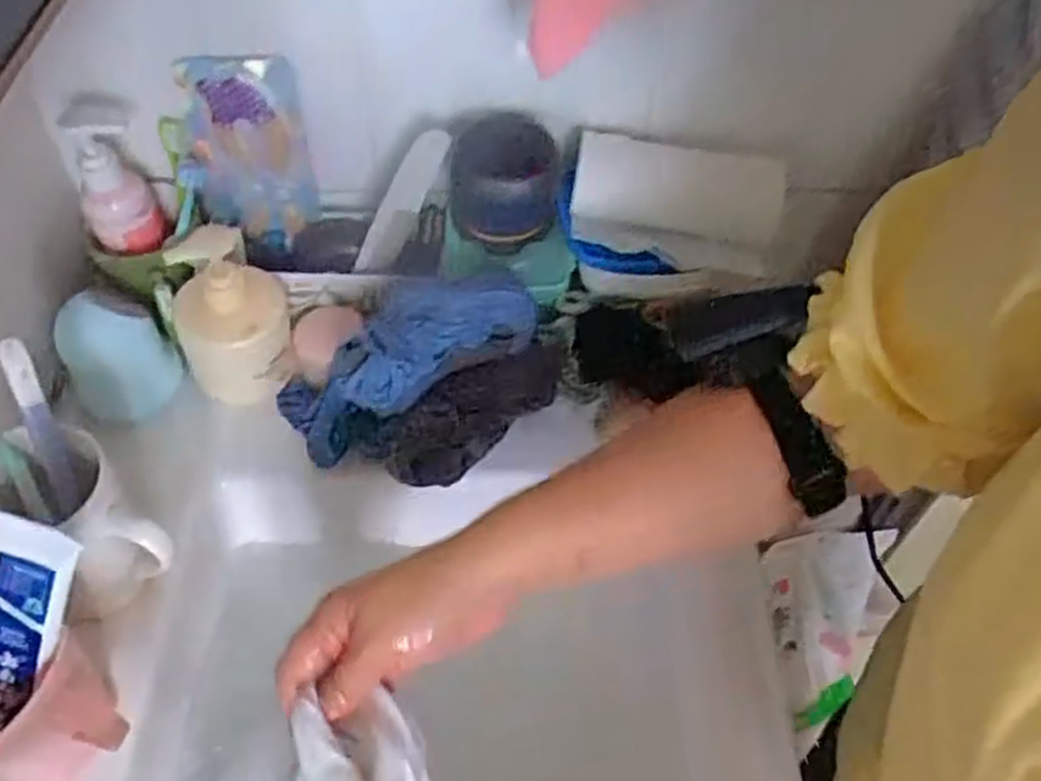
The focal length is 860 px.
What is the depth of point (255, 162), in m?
0.613
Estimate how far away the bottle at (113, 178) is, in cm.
61.0
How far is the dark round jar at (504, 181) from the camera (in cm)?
59.8
